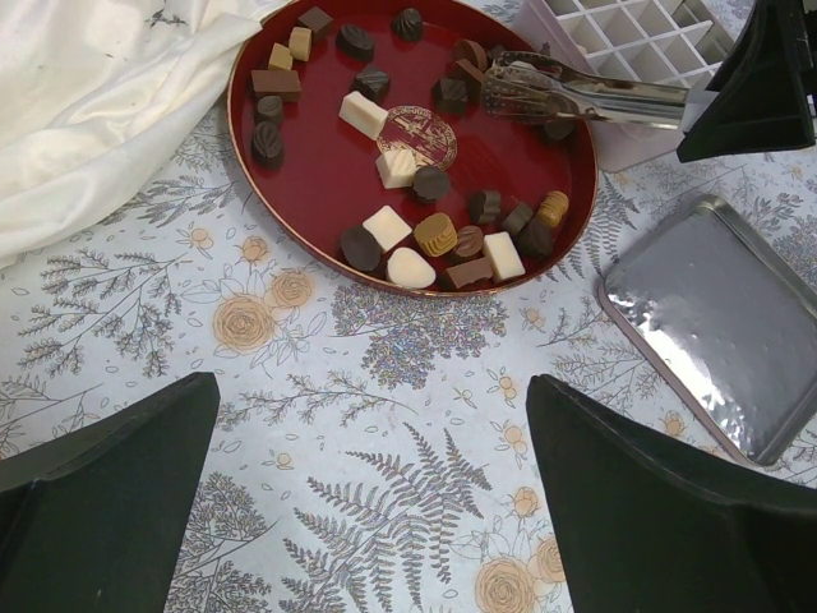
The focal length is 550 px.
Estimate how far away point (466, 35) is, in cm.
50.1
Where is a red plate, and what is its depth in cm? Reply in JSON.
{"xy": [323, 192], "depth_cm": 41.1}
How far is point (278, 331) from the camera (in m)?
0.366
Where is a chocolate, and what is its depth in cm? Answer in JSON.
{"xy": [352, 38], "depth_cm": 46.0}
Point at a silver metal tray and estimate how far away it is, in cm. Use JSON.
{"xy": [748, 345], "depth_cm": 45.1}
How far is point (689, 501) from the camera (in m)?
0.072
